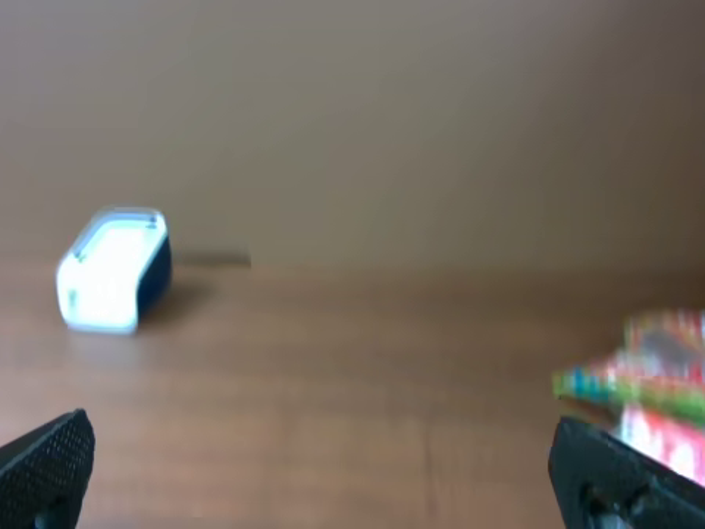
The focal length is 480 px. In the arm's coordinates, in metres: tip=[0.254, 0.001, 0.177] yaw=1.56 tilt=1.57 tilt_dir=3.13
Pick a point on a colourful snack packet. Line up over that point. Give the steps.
Colourful snack packet: pixel (660, 438)
Where the gripper would land: below the image
Offset right in the image: about 0.205 m
Offset up in the image: about 0.151 m
Image right, in the arm's axes = (cos(yaw), sin(yaw)) = (cos(1.56), sin(1.56)) = (0.011, 1.000)
Image up, in the arm's axes = (-sin(yaw), cos(yaw)) = (-1.000, 0.011)
Move = offset right * image right + offset up * image up = 0.205 * (0.011, 1.000) + 0.151 * (-1.000, 0.011) = (-0.149, 0.207) m
Target = tip + move = (0.254, 0.001) + (-0.149, 0.207) = (0.105, 0.208) m
Length of the move = sqrt((-0.149)^2 + 0.207^2) = 0.255 m
Lined up already (within 0.02 m)? 0.255 >= 0.02, so no
